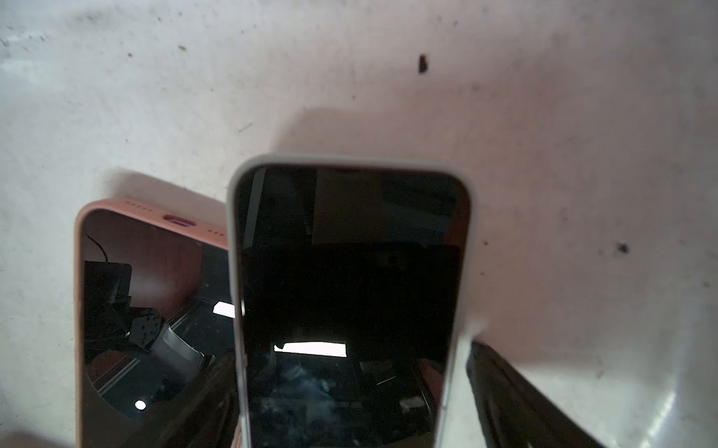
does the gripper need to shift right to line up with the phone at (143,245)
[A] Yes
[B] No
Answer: B
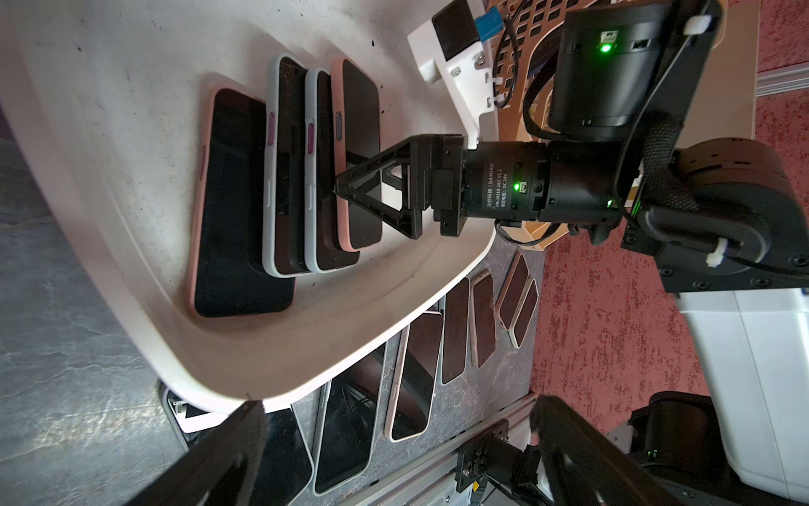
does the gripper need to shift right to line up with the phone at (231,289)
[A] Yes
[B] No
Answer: B
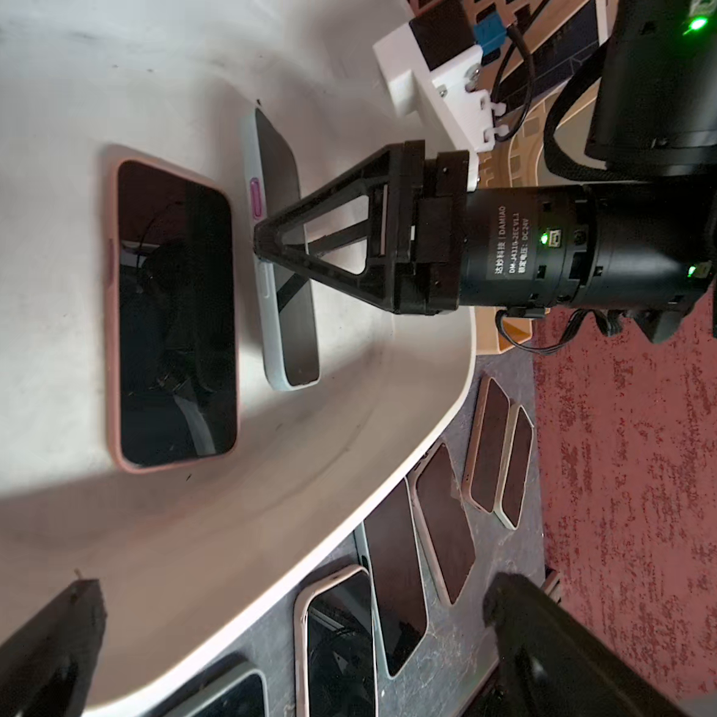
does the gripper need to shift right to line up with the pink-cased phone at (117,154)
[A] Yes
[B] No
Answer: B
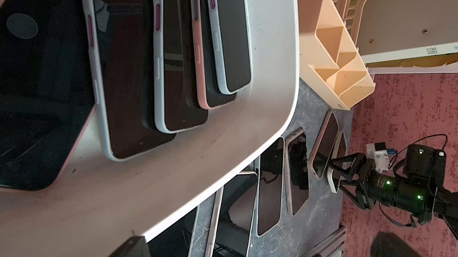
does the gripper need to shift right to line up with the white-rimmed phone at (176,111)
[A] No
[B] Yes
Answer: A
